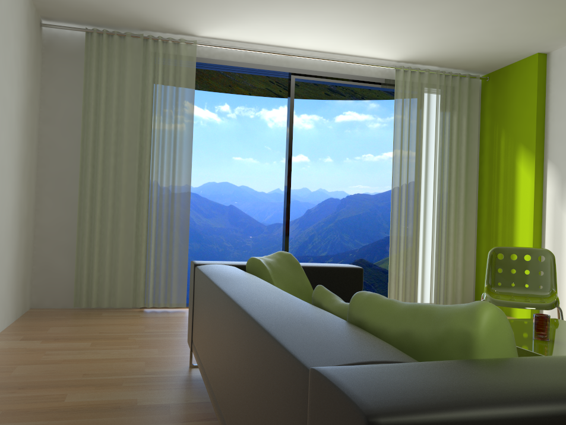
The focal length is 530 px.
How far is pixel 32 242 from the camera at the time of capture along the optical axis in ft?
15.7

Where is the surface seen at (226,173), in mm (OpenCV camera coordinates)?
(-1237, -845, 11536)

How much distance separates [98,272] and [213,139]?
6.94 m

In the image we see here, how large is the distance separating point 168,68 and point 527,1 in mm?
3129

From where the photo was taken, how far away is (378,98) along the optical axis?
1167 centimetres

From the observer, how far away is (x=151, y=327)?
13.7 ft

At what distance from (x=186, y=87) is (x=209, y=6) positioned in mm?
931

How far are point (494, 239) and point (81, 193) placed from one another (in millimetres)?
4263

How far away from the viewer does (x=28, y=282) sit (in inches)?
184

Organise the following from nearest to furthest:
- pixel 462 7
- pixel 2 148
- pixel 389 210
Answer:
pixel 2 148 → pixel 462 7 → pixel 389 210

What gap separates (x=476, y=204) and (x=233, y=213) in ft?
21.2

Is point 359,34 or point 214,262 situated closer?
point 214,262

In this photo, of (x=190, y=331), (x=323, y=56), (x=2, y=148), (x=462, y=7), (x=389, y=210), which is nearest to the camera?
(x=190, y=331)

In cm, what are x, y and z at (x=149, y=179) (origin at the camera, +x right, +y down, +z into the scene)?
(-127, -31, 500)

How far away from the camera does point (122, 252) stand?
4.89 metres

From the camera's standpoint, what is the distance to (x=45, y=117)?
191 inches

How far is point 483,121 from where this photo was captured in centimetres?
598

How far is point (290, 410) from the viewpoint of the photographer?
100 cm

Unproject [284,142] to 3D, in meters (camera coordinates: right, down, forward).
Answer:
(0.04, -1.55, 11.80)

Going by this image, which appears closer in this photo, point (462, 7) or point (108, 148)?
point (462, 7)

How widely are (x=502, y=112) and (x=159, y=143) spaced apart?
11.9ft

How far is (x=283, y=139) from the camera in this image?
11.8 m
